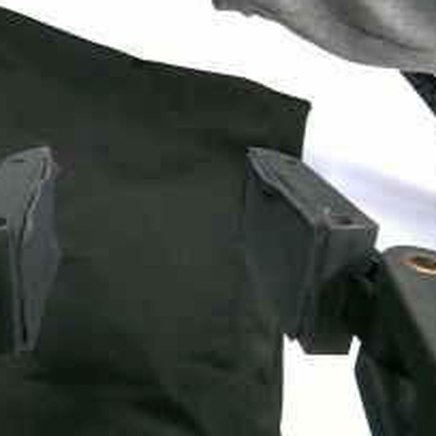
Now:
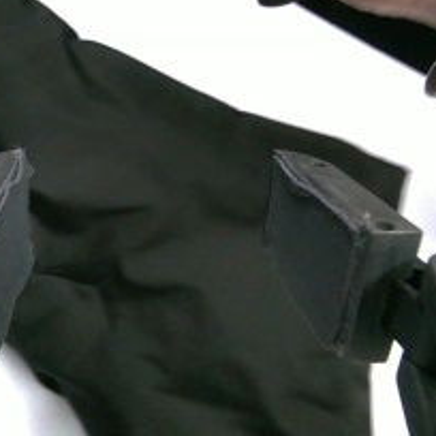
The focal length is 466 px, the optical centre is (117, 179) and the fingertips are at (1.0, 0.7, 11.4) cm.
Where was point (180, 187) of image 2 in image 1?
[80, 150]
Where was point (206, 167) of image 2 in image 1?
[108, 125]
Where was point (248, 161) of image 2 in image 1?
[153, 113]
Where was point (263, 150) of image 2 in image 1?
[168, 99]
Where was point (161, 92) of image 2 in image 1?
[58, 51]
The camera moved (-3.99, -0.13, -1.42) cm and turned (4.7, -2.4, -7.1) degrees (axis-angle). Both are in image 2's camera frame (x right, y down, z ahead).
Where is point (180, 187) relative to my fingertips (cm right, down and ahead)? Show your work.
In image 1: (80, 150)
Lens distortion: small
Corrected for the turn = (80, 150) rotated by (-4.7, 2.4, 7.1) degrees = (101, 185)
Disparity in x = 101 − 180 = -79 px
Pixels from centre = 101 − 117 = -16 px
Depth = (focal length × move right − pixels from centre × move ahead) / disparity = (466 × (-3.99) − (-16) × (-1.42)) / (-79) = (-1859.34 − 22.72) / (-79) = -1882.06 / (-79) = 23.8 cm
Right of the camera = (x − centre x) × depth / focal length = (180 − 117) × 23.8 / 466 = 3.2 cm
Down from the camera = (y − centre y) × depth / focal length = (187 − 179) × 23.8 / 466 = 0.4 cm
Offset = (right, down, depth) − fingertips = (3.2, 0.4, 23.8) − (1.0, 0.7, 11.4) = (2.2, -0.3, 12.4) cm
Would the fingertips close on that exact spot? no
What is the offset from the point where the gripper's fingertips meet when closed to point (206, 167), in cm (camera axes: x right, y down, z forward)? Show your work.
In image 1: (108, 125)
Lens distortion: small
Corrected for the turn = (108, 125) rotated by (-4.7, 2.4, 7.1) degrees = (132, 164)
Disparity in x = 132 − 206 = -74 px
Pixels from centre = 132 − 117 = 15 px
Depth = (focal length × move right − pixels from centre × move ahead) / disparity = (466 × (-3.99) − 15 × (-1.42)) / (-74) = (-1859.34 − (-21.3)) / (-74) = -1838.04 / (-74) = 24.8 cm
Right of the camera = (x − centre x) × depth / focal length = (206 − 117) × 24.8 / 466 = 4.7 cm
Down from the camera = (y − centre y) × depth / focal length = (167 − 179) × 24.8 / 466 = -0.6 cm
Offset = (right, down, depth) − fingertips = (4.7, -0.6, 24.8) − (1.0, 0.7, 11.4) = (3.7, -1.3, 13.4) cm
Would the fingertips close on that exact spot? no
